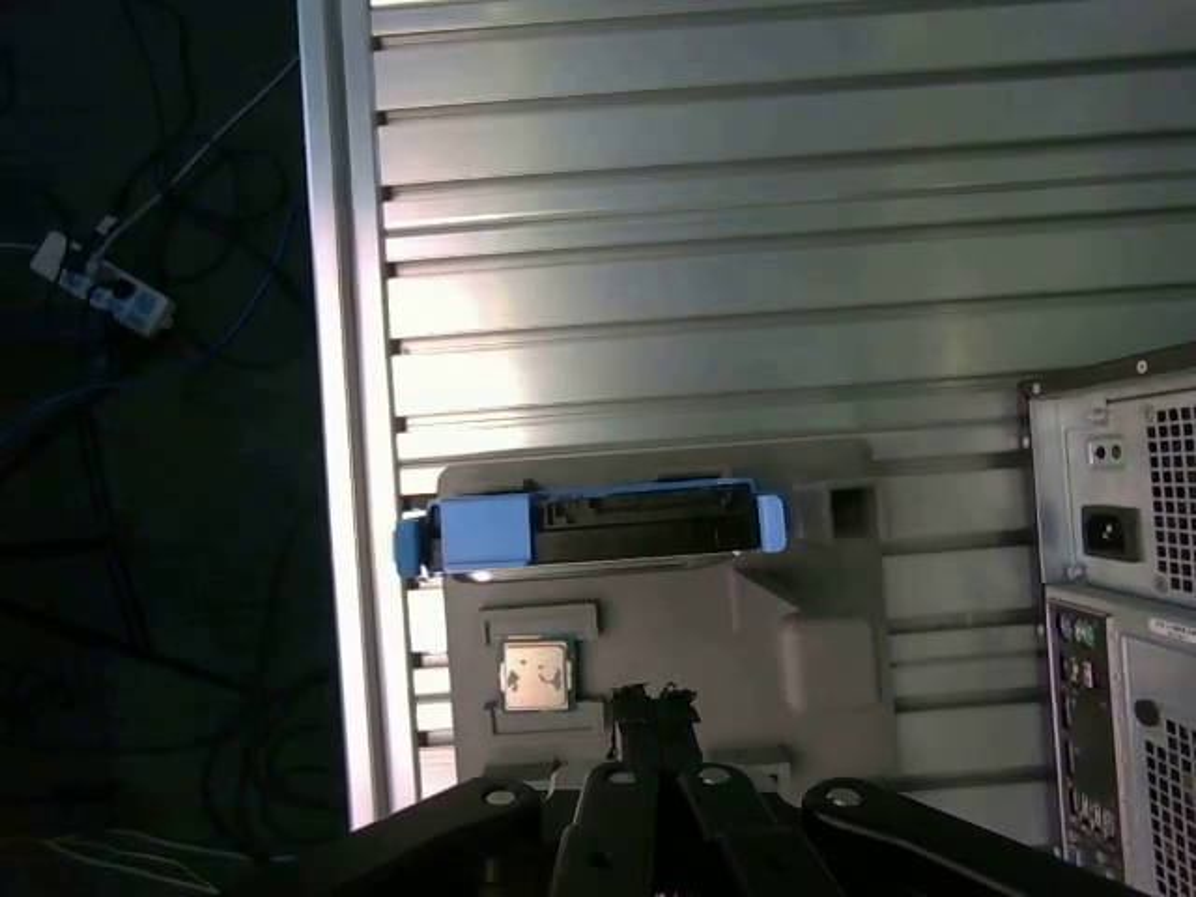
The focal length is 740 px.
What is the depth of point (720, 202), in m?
0.374
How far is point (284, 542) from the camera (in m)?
1.163
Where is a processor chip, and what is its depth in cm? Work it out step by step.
Position in the image: (537, 664)
Endpoints: (537, 640), (537, 711)
Apparent size = 711 - 640 = 71 px
Actual size ~ 3.4 cm
Depth = focal length * actual size / apparent size = 740 * 3.4 / 71 = 35.4 cm
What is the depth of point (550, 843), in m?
0.107
